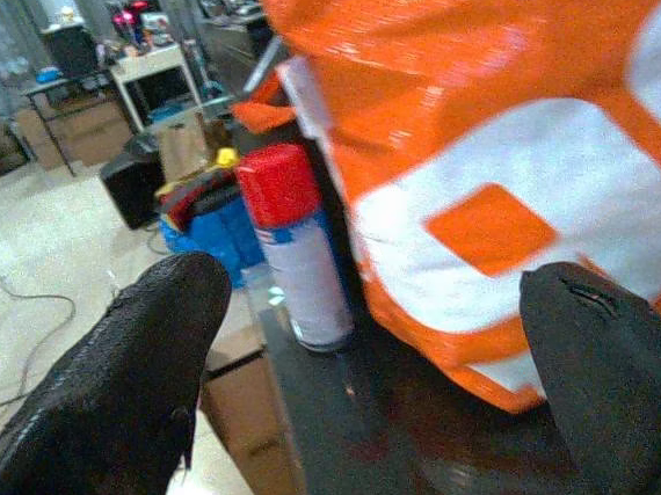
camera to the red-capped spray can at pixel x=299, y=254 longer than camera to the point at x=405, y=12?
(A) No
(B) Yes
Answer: B
